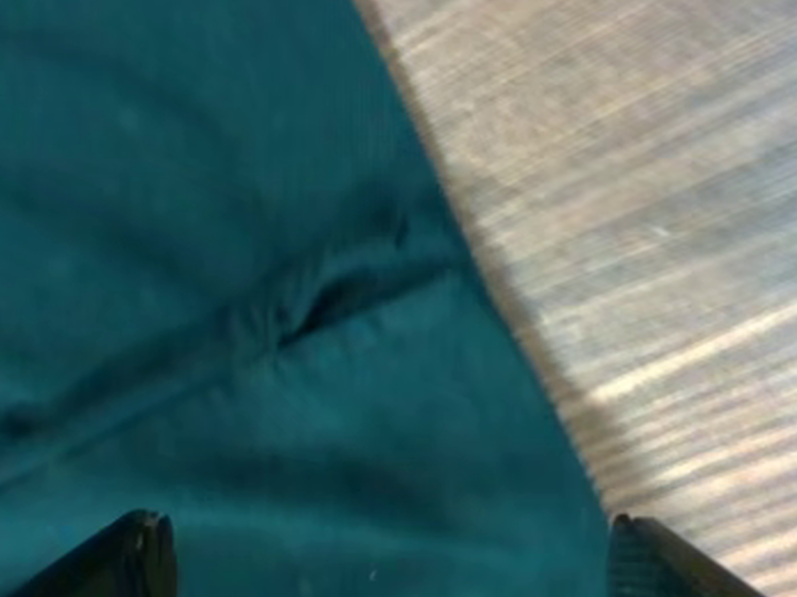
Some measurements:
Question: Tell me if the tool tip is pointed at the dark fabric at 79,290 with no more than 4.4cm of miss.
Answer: No

